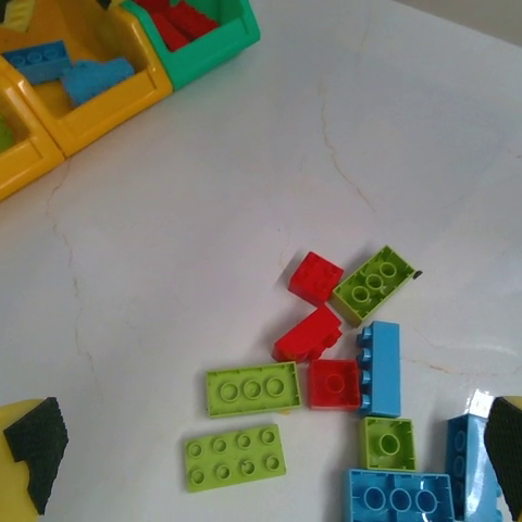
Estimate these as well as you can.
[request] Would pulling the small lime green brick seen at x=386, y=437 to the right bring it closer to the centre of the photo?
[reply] no
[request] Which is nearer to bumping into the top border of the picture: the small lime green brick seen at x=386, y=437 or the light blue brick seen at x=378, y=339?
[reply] the light blue brick
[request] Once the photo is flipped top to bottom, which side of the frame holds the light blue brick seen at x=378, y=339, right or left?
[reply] right
